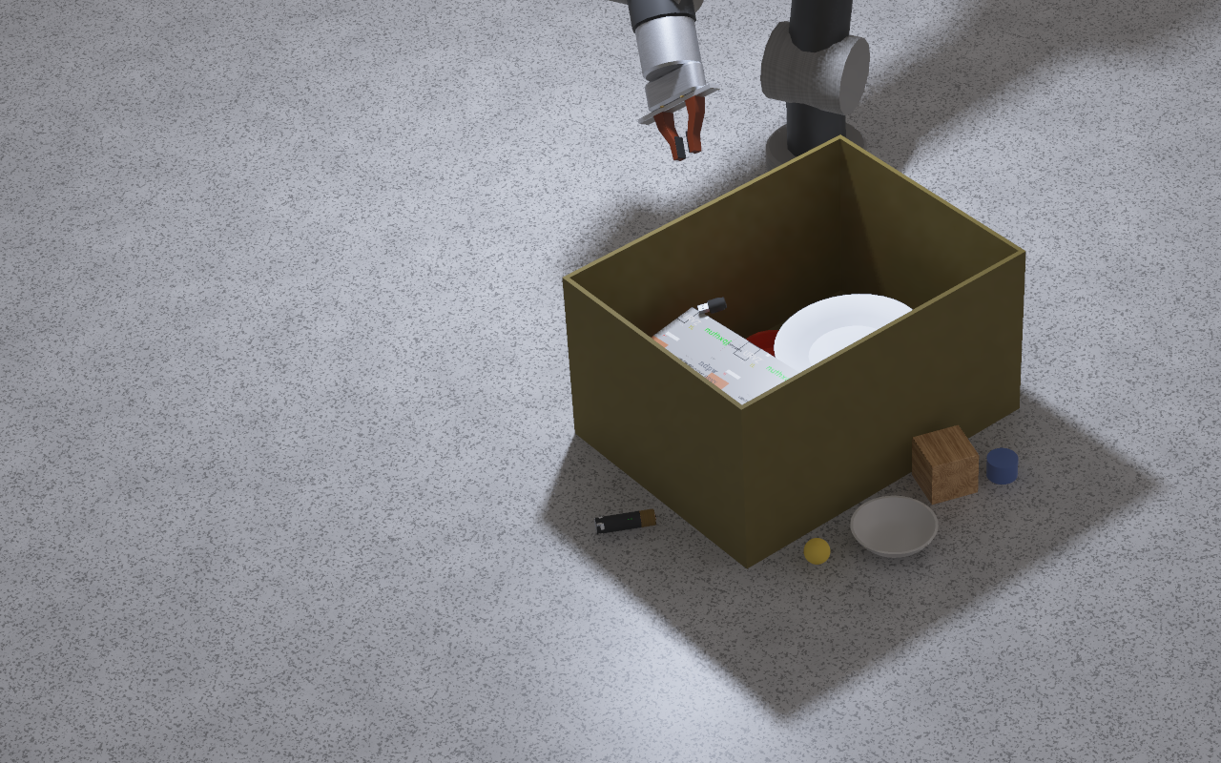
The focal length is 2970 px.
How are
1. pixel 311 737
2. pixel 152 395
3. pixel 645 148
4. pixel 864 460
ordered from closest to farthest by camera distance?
pixel 311 737
pixel 864 460
pixel 152 395
pixel 645 148

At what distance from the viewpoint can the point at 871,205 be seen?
3.385m

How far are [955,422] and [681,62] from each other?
50.3 centimetres

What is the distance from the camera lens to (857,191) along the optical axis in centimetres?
339.6

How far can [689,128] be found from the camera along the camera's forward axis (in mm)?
3311

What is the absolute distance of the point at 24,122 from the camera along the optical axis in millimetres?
3894

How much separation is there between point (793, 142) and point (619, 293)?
49.7 cm

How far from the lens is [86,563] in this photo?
3.217 meters

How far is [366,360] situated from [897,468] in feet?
2.129

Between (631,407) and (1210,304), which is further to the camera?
(1210,304)

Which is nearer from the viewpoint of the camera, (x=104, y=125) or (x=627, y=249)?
(x=627, y=249)

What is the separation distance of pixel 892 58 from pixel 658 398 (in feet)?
3.052

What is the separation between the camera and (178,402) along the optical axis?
3.423 meters

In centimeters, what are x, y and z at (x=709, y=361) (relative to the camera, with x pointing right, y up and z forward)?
(10.7, 2.1, 322.5)

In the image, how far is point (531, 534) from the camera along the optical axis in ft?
10.542

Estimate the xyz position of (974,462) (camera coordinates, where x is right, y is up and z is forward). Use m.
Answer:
(0.392, -0.087, 3.197)

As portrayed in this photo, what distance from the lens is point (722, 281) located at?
132.62 inches
